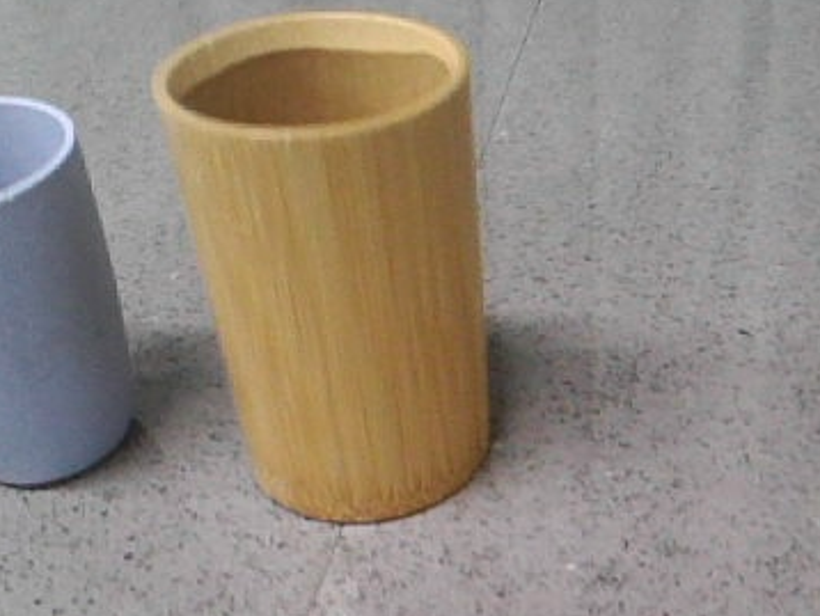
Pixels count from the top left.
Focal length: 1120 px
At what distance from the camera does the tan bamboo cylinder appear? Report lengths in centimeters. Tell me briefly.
Approximately 30.6 centimeters.
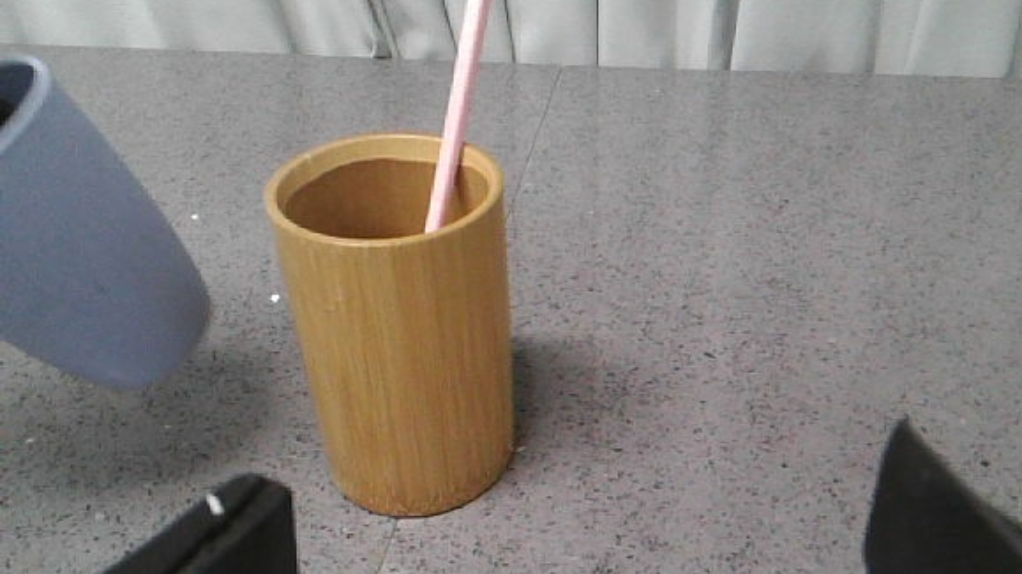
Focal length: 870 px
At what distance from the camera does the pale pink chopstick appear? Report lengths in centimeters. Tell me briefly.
Approximately 31.1 centimeters.
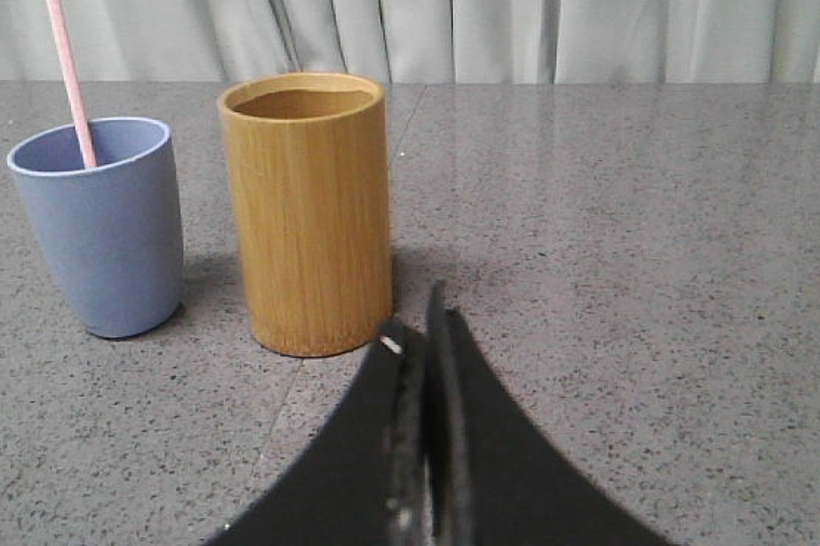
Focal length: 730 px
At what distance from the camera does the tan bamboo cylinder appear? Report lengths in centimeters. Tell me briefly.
Approximately 32.7 centimeters.
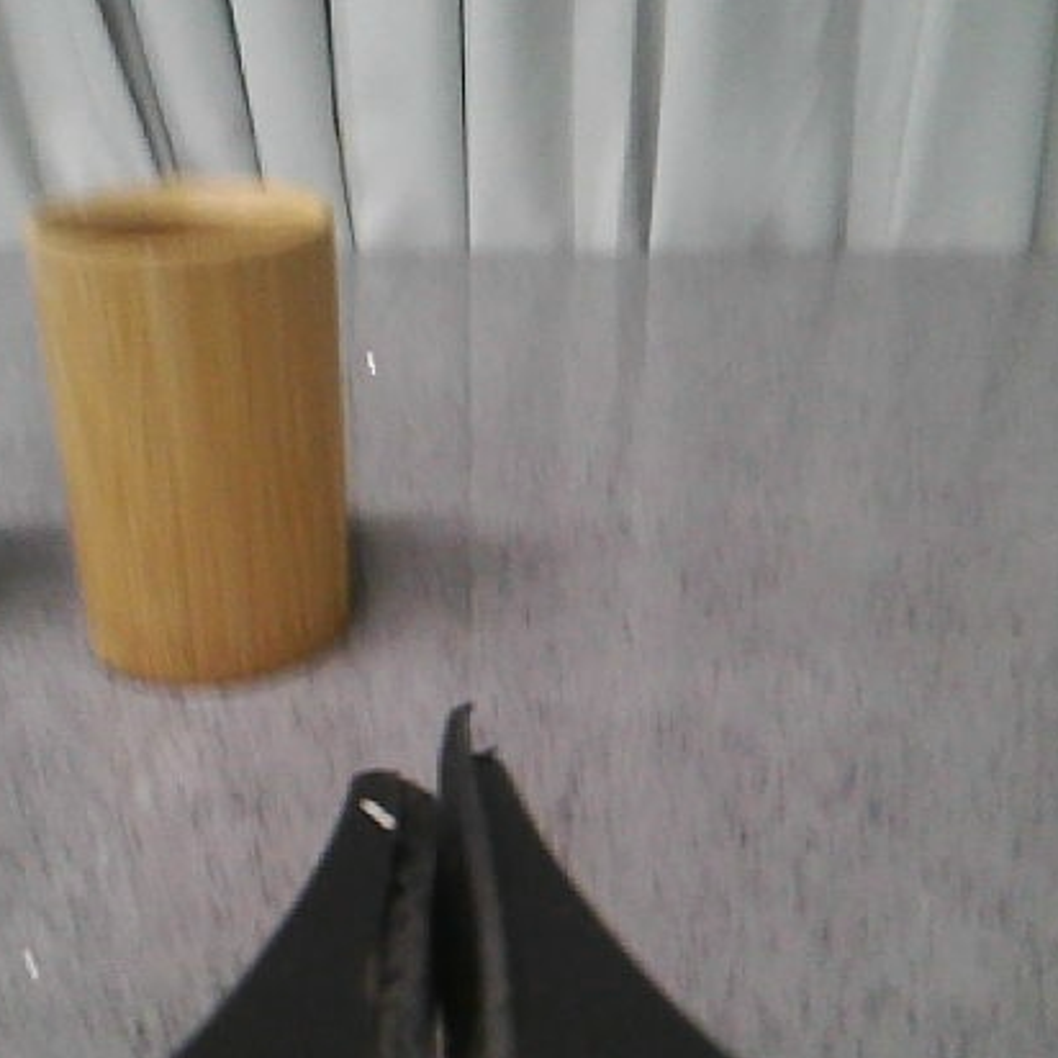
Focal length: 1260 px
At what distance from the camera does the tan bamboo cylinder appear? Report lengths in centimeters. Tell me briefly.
Approximately 30.3 centimeters.
